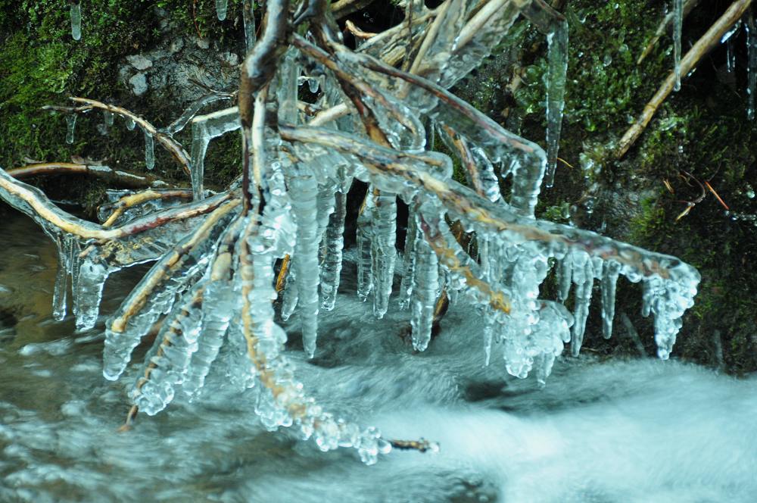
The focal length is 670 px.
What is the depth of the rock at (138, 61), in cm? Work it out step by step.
Endpoints: (129, 63), (151, 61)
Physical size ≈ 13.7 cm
Apparent size = √((151 - 129)² + (63 - 61)²) = 22 px
Depth = focal length × physical size / apparent size = 670 × 13.7 / 22 = 417.2 cm
